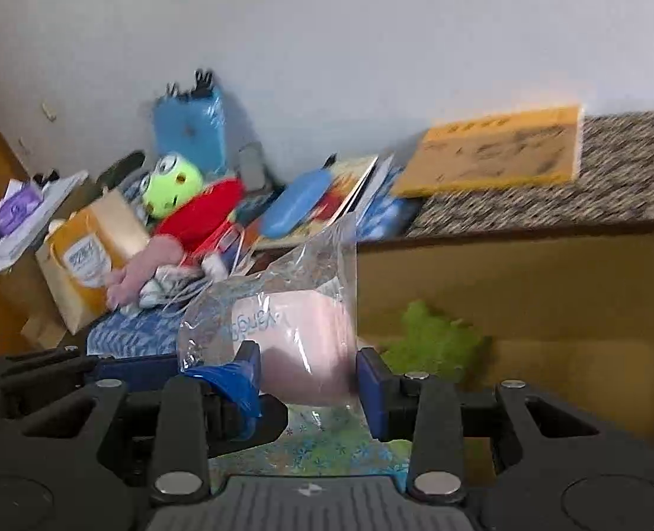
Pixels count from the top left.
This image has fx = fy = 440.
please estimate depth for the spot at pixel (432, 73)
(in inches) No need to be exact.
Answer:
I'd estimate 25 inches.
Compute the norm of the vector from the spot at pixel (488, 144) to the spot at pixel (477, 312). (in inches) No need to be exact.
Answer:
roughly 13 inches
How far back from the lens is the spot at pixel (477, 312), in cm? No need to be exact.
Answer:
Maybe 32 centimeters.
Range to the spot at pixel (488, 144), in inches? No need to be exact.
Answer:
Estimated at 22 inches.
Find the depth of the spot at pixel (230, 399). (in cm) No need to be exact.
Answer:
I'd estimate 10 centimeters.
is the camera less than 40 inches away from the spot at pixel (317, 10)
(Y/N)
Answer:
Y.
